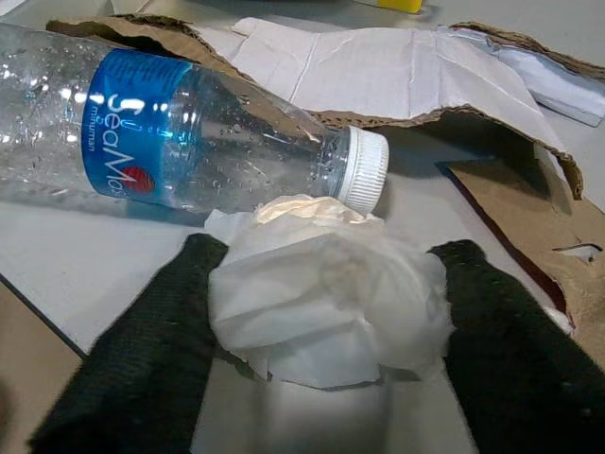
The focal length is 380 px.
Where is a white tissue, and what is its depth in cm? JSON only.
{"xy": [322, 298], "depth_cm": 7.9}
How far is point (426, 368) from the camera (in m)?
0.089
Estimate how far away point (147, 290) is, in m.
0.071
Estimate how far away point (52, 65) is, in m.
0.112
